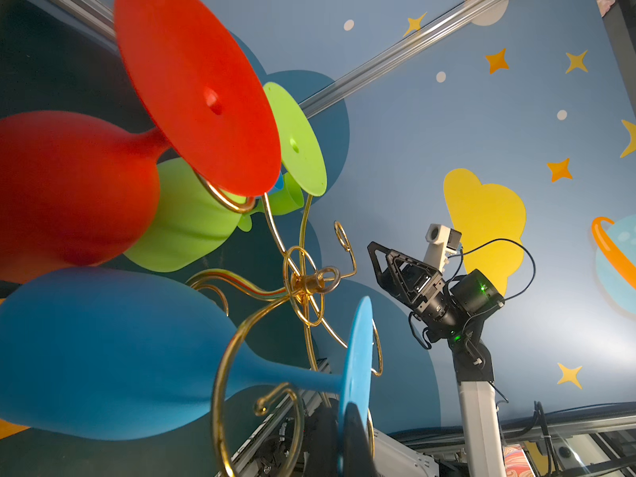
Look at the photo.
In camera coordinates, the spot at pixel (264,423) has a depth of 54.1 cm.
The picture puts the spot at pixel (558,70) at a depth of 63.9 cm.
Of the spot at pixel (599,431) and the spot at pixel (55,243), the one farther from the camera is the spot at pixel (599,431).
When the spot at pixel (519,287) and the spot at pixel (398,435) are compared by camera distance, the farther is the spot at pixel (398,435).
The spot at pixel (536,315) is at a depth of 65.2 cm.
